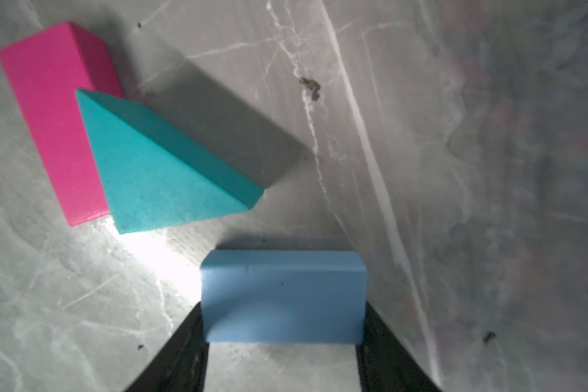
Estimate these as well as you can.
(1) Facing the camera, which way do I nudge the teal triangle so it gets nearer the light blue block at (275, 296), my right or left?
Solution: left
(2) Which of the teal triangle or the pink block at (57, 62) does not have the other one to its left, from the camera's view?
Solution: the pink block
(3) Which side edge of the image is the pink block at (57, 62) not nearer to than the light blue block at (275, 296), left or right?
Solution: right
